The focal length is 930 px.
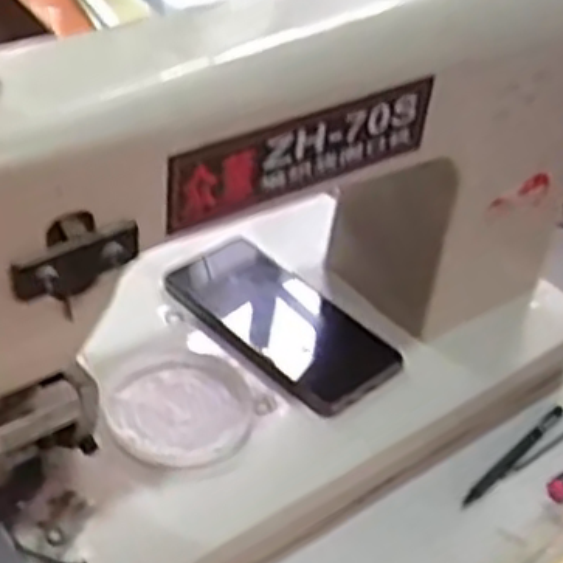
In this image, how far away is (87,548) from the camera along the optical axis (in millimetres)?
495

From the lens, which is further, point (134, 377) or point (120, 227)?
point (134, 377)

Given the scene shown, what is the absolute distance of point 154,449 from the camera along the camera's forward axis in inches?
21.92

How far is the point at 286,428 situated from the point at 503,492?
16.2cm

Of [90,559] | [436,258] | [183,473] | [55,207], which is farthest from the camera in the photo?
[436,258]

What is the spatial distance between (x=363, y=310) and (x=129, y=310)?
17.0 cm

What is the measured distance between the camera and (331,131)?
1.554 ft

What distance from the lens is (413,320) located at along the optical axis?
65.9 centimetres

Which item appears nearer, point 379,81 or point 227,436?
point 379,81

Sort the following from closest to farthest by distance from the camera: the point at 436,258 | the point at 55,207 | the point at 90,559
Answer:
the point at 55,207 → the point at 90,559 → the point at 436,258

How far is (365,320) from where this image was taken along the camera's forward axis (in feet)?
2.166

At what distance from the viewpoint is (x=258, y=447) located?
559 millimetres

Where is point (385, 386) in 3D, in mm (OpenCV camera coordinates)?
(69, 70, 619)

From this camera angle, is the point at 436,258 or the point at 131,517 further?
the point at 436,258

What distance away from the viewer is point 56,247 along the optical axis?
39.9 cm

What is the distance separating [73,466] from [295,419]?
14.0 centimetres

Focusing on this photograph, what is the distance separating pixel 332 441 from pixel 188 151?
0.778 feet

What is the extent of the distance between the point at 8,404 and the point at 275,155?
0.612 ft

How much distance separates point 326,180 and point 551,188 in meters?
0.221

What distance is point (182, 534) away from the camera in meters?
0.515

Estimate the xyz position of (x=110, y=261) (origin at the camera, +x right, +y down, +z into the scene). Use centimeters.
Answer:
(-7.7, -0.9, 41.6)

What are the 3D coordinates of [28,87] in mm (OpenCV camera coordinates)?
(-105, -81, 389)

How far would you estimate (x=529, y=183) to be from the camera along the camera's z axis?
0.627 m
